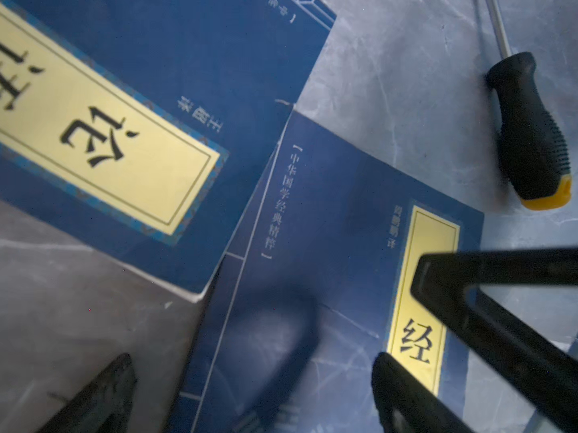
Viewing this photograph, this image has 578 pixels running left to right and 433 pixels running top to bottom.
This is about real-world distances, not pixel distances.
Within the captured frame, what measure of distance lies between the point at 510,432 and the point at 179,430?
215 millimetres

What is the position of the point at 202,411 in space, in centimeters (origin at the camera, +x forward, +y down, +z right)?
(9.8, 6.9, -3.3)

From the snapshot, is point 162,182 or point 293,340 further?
point 293,340

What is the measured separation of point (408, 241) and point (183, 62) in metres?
0.129

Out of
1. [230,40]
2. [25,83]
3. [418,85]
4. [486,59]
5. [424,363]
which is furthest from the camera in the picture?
[486,59]

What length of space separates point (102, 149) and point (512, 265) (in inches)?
5.01

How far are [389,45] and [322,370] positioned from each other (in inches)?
6.70

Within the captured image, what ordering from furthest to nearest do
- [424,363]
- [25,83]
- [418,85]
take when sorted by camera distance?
[418,85], [424,363], [25,83]

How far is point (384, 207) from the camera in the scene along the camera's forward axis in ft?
0.467

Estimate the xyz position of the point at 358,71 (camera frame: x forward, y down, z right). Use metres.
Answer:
(0.154, -0.075, 0.037)

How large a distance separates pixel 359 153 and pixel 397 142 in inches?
1.56

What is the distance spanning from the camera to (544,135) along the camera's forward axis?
0.191 metres

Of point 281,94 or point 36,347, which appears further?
point 281,94

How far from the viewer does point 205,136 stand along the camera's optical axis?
0.097 meters

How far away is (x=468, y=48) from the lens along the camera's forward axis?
0.206 meters

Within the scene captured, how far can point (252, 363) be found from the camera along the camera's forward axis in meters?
0.107

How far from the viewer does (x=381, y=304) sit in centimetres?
13.6

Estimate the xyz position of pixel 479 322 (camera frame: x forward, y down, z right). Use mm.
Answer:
(87, 29, 55)

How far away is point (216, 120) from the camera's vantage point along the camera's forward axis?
0.325 ft

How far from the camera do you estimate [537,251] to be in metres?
0.082

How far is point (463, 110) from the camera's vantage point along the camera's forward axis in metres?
0.197

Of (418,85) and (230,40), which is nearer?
(230,40)

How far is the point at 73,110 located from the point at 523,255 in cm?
13.9
